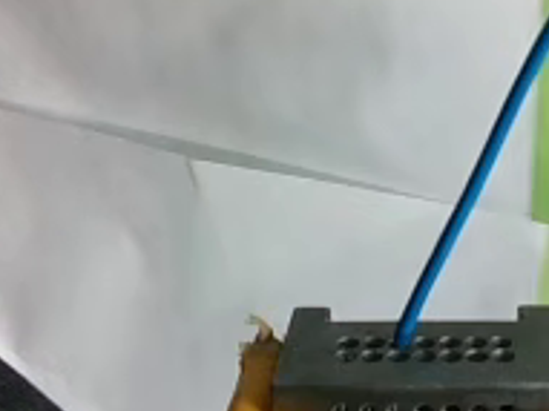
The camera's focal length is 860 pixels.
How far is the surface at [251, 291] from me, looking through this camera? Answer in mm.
499 mm
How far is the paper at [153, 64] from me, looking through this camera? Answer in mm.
453 mm
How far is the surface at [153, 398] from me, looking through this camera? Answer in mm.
592 mm
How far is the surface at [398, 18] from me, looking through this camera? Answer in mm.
380 mm
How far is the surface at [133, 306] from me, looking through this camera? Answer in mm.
548 mm
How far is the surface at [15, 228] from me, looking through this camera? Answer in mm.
553 mm
